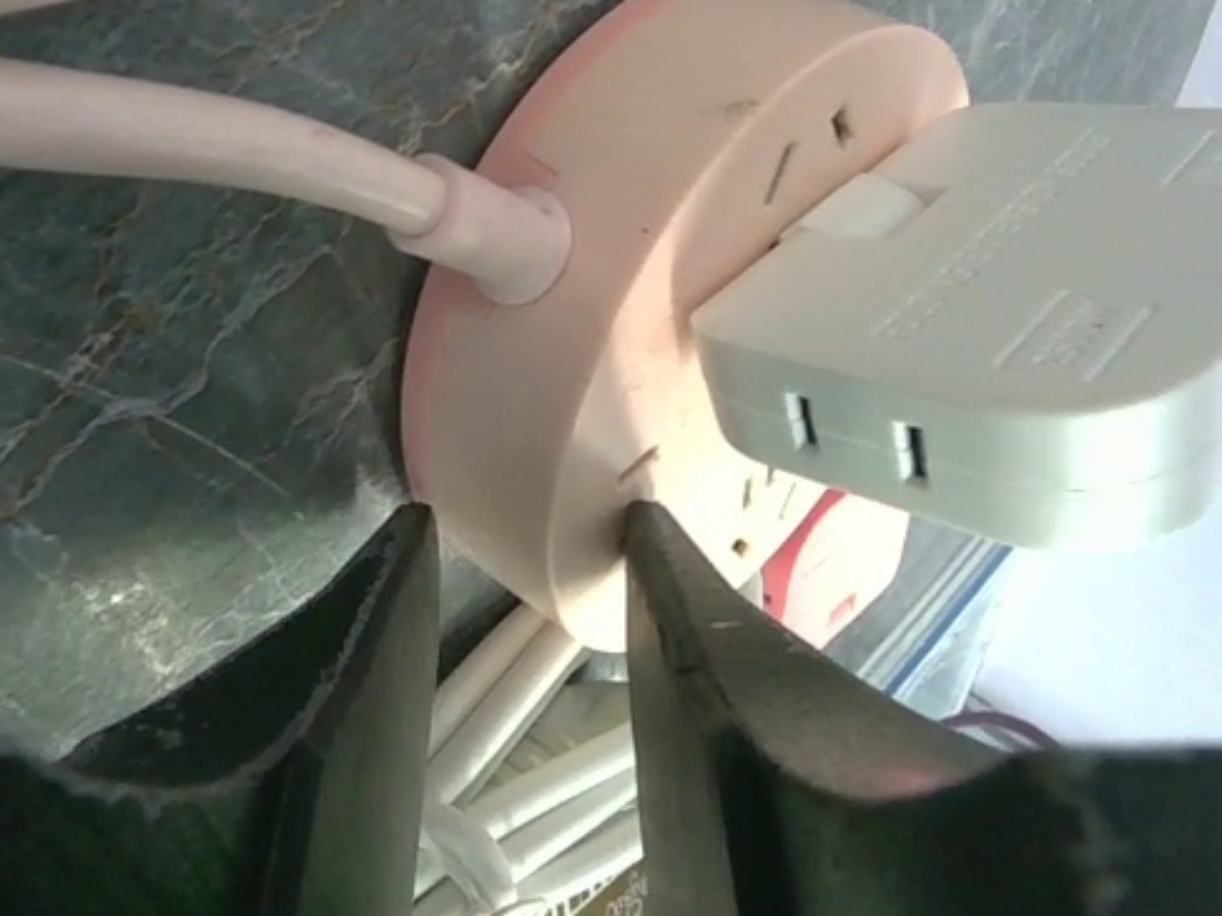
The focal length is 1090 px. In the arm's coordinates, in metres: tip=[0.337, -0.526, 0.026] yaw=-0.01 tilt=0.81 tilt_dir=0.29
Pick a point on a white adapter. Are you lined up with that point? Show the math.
White adapter: at (1004, 350)
Spot straight below the gripper: (441, 461)
Gap right in the picture ≈ 0.020 m
Gap up in the picture ≈ 0.043 m
Picture right, in the arm's axes = (cos(yaw), sin(yaw)) = (cos(-0.01), sin(-0.01)) = (1.000, -0.010)
Picture up, in the arm's axes = (-sin(yaw), cos(yaw)) = (0.010, 1.000)
Move = gap right × picture right + gap up × picture up = 0.020 × (1.000, -0.010) + 0.043 × (0.010, 1.000) = (0.020, 0.043) m
New position = tip + move = (0.337, -0.526) + (0.020, 0.043) = (0.357, -0.483) m
Distance to move = √(0.020² + 0.043²) = 0.047 m
Lined up (within 0.02 m)? 0.047 ≥ 0.02, so no
